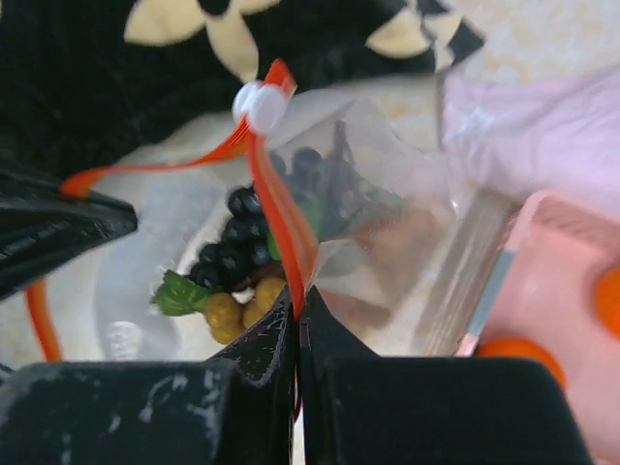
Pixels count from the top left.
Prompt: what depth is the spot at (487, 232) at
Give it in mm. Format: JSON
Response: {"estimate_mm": 412}

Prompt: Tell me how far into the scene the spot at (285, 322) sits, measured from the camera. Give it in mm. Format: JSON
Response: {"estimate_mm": 99}

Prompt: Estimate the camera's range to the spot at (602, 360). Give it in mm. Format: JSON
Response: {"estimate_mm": 381}

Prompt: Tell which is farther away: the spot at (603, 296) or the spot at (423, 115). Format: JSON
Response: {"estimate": "spot at (423, 115)"}

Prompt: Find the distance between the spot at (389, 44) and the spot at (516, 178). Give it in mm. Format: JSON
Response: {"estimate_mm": 183}

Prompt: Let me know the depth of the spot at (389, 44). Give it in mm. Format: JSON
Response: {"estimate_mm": 370}

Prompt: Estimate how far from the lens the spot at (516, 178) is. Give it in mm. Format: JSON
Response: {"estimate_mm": 376}

